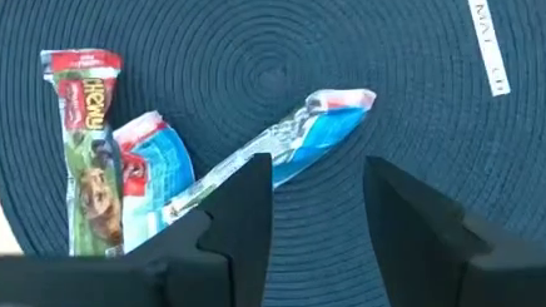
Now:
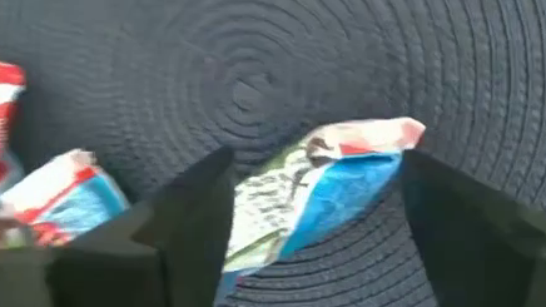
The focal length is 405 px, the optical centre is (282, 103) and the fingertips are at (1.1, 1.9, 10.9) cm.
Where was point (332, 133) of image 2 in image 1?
[322, 94]
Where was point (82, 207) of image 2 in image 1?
[157, 146]
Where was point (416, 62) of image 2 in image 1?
[371, 63]
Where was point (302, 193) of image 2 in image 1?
[304, 132]
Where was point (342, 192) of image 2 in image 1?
[328, 129]
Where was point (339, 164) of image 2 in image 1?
[325, 114]
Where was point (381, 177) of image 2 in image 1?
[351, 121]
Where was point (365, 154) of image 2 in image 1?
[341, 107]
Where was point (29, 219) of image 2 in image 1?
[123, 150]
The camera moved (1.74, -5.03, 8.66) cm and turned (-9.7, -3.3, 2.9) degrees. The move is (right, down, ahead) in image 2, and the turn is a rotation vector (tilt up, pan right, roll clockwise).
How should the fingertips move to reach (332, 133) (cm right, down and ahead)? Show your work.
Same point in image 1: (322, 94)
Lens distortion: small
With the camera's turn undone = (322, 94) rotated by (9.7, 3.3, -2.9) degrees = (344, 21)
Disparity in y = 21 - 133 = -112 px
Pixels from centre = 21 - 103 = -82 px
Depth = (focal length * move down - pixels from centre * move ahead) / disparity = (405 * (-5.03) - (-82) * 8.66) / (-112) = (-2037.15 - (-710.12)) / (-112) = -1327.03 / (-112) = 11.8 cm
Right of the camera = (x - centre x) * depth / focal length = (332 - 282) * 11.8 / 405 = 1.5 cm
Down from the camera = (y - centre y) * depth / focal length = (133 - 103) * 11.8 / 405 = 0.9 cm
From the fingertips = (right, down, depth) - fingertips = (1.5, 0.9, 11.8) - (1.1, 1.9, 10.9) = (0.4, -1.0, 0.9) cm
Between the fingers? maybe
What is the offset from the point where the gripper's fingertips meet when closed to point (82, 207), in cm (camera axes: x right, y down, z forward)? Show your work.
Same point in image 1: (157, 146)
Lens distortion: small
With the camera's turn undone = (157, 146) rotated by (9.7, 3.3, -2.9) degrees = (183, 83)
Disparity in y = 83 - 207 = -124 px
Pixels from centre = 83 - 103 = -20 px
Depth = (focal length * move down - pixels from centre * move ahead) / disparity = (405 * (-5.03) - (-20) * 8.66) / (-124) = (-2037.15 - (-173.2)) / (-124) = -1863.95 / (-124) = 15.0 cm
Right of the camera = (x - centre x) * depth / focal length = (82 - 282) * 15.0 / 405 = -7.4 cm
Down from the camera = (y - centre y) * depth / focal length = (207 - 103) * 15.0 / 405 = 3.9 cm
From the fingertips = (right, down, depth) - fingertips = (-7.4, 3.9, 15.0) - (1.1, 1.9, 10.9) = (-8.5, 2.0, 4.1) cm
Between the fingers? no
